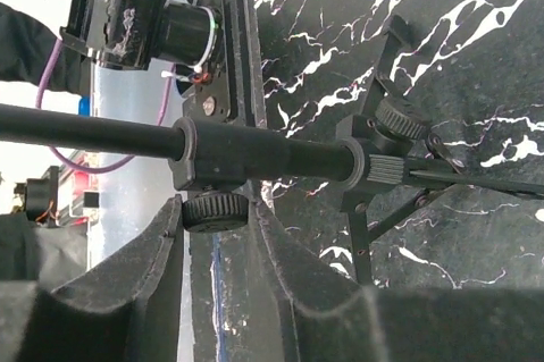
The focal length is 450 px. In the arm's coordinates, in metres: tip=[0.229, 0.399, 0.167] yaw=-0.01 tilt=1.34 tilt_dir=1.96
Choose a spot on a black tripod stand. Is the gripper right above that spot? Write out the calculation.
Black tripod stand: pixel (63, 127)
Going straight down, the gripper lands at: (470, 224)
Gap right in the image ≈ 0.008 m (as if seen from straight overhead; perspective puts the point's pixel left of the landing spot)
Gap up in the image ≈ 0.018 m
Image right, in the arm's axes = (cos(yaw), sin(yaw)) = (cos(-0.01), sin(-0.01)) = (1.000, -0.010)
Image up, in the arm's axes = (-sin(yaw), cos(yaw)) = (0.010, 1.000)
Move = gap right * image right + gap up * image up = 0.008 * (1.000, -0.010) + 0.018 * (0.010, 1.000) = (0.008, 0.018) m
Target = tip + move = (0.229, 0.399) + (0.008, 0.018) = (0.237, 0.417) m
Distance to move = sqrt(0.008^2 + 0.018^2) = 0.01970 m
Lined up (within 0.02 m)? 0.01970 < 0.02, so yes
